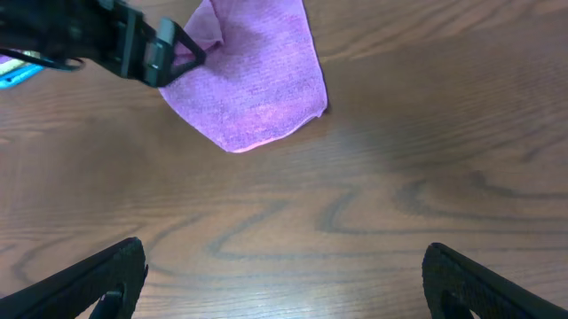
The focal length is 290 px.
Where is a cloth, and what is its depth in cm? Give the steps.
Pixel: (249, 97)
Edge pixels: (162, 92), (314, 51)
Size in the image = sqrt((314 - 162)**2 + (92 - 51)**2) = 157 px
Physical size ~ 22.9 cm
Distance from the camera = focal length * physical size / size in the image = 290 * 22.9 / 157 = 42.3 cm
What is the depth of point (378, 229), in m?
0.315
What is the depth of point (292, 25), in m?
0.426
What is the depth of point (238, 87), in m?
0.412
